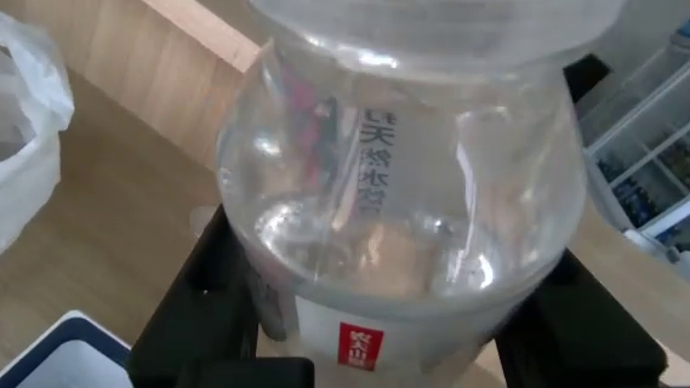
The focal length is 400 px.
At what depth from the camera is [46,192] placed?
322 mm

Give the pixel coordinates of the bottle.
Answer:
(403,189)

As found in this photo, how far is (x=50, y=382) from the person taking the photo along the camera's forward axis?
0.237m

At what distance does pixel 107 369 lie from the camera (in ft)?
0.865

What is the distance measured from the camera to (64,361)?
25.0 centimetres
